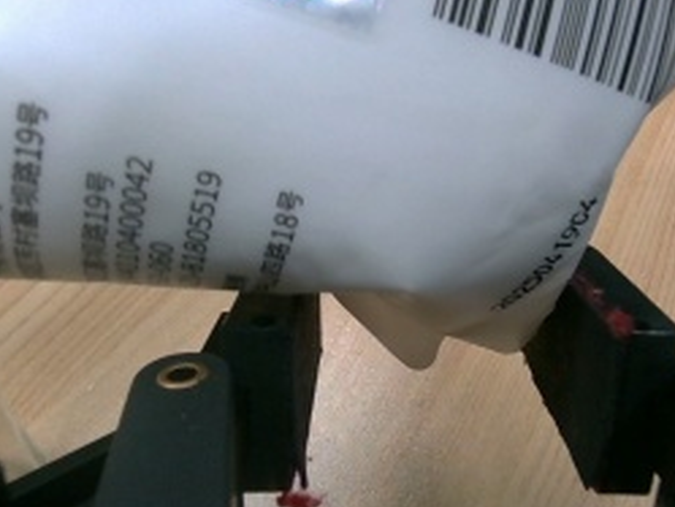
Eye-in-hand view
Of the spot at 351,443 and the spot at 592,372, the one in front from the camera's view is the spot at 592,372.
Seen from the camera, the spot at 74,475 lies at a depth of 0.065 meters.
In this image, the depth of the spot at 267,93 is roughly 0.057 meters.
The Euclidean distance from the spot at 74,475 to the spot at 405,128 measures 0.052 meters.
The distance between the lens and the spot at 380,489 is 0.141 meters.
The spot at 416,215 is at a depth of 0.065 meters.
